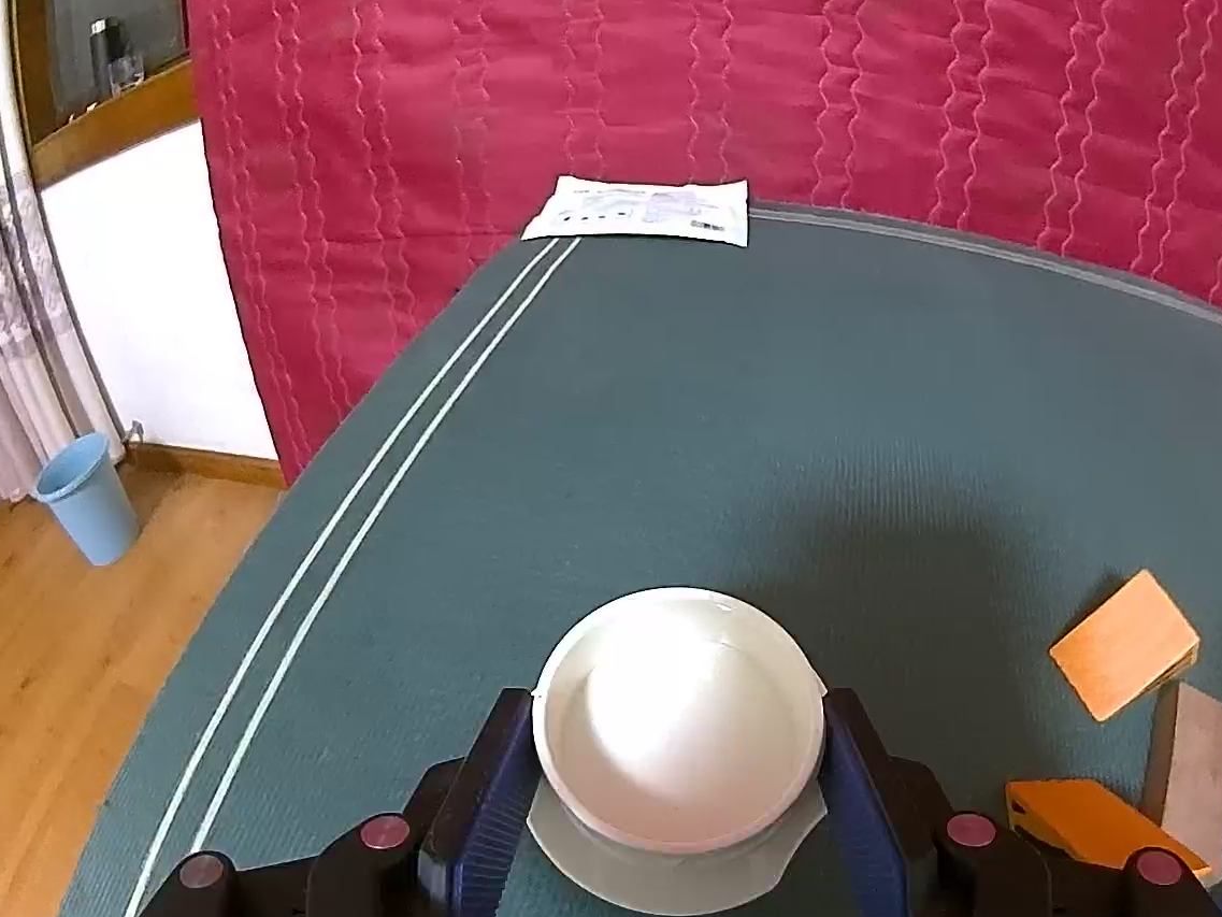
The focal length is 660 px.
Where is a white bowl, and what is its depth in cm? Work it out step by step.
Position in the image: (676, 707)
Endpoints: (534, 725), (821, 718)
Size in the image = sqrt((821 - 534)**2 + (725 - 718)**2) = 287 px
Actual size ~ 4.9 cm
Distance = focal length * actual size / size in the image = 660 * 4.9 / 287 = 11.3 cm
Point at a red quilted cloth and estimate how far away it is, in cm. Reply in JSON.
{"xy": [1123, 87], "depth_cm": 35.8}
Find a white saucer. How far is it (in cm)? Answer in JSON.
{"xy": [646, 883], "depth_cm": 11.2}
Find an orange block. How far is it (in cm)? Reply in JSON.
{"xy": [1130, 645], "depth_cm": 16.4}
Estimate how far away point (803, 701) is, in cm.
11.1
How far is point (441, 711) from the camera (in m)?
0.166
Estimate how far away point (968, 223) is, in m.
0.466
